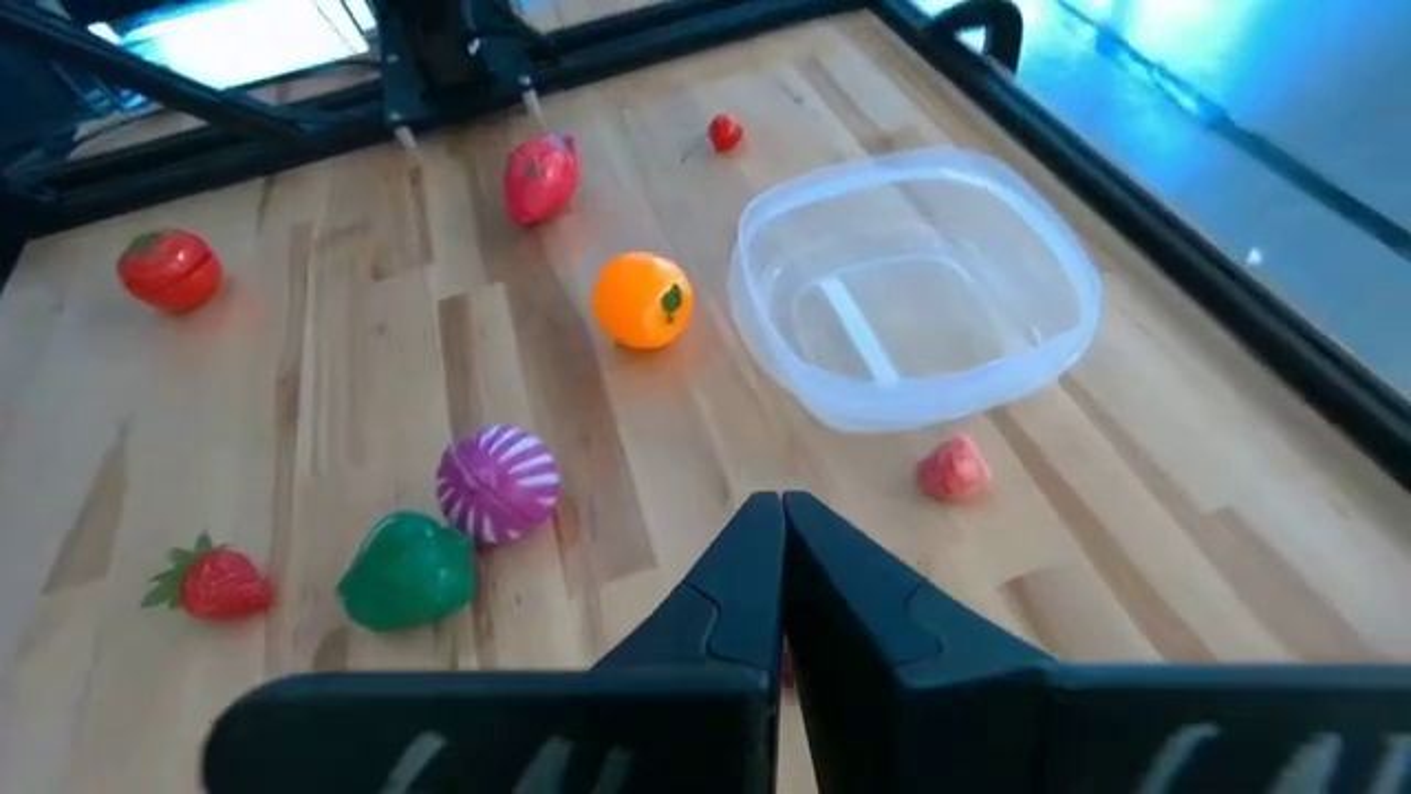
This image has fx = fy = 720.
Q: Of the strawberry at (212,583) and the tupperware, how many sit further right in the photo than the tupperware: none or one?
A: None.
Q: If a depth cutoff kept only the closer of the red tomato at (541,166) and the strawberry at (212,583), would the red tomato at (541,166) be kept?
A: No.
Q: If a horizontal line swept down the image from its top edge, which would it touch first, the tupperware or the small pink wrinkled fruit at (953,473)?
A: The tupperware.
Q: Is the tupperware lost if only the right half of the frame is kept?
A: No.
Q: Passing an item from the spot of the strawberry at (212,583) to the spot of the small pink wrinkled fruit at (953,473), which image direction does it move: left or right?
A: Right.
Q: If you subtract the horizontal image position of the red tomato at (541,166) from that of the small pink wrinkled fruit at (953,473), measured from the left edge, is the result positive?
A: Yes.
